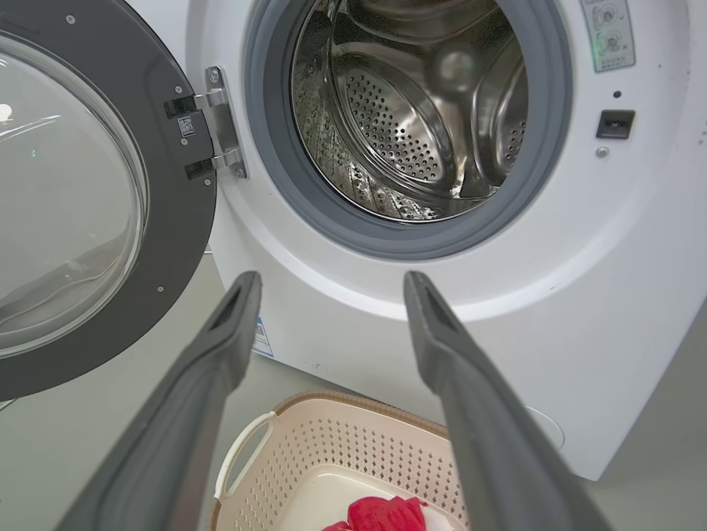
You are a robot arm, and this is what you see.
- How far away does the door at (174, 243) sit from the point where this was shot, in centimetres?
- Estimated at 44.7 centimetres.
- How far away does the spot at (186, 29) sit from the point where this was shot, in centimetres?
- Estimated at 39.8 centimetres.
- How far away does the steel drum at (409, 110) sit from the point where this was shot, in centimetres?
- Estimated at 73.3 centimetres.
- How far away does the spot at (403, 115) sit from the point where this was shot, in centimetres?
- Estimated at 74.2 centimetres.
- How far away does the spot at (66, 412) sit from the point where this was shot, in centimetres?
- Estimated at 69.0 centimetres.
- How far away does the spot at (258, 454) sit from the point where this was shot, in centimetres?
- Estimated at 45.4 centimetres.
